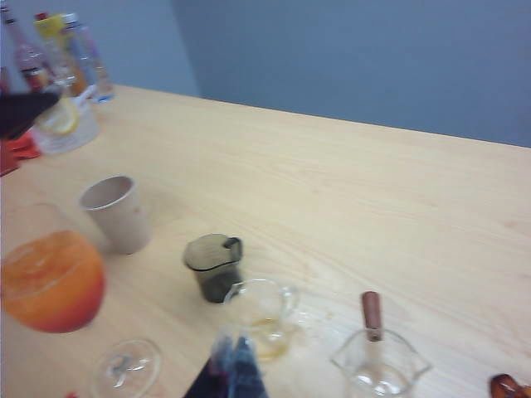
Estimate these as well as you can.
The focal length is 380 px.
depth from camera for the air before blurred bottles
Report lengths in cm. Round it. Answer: 100cm
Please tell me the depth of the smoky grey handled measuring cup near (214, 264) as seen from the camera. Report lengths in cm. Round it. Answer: 44cm
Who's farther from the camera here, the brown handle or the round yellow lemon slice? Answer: the round yellow lemon slice
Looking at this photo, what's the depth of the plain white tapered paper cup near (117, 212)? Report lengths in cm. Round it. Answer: 49cm
